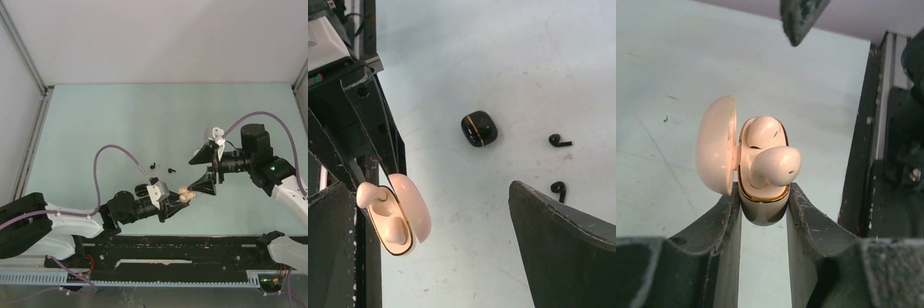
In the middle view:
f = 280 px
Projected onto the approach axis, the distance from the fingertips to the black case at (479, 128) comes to 0.193 metres.
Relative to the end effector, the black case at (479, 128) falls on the right.
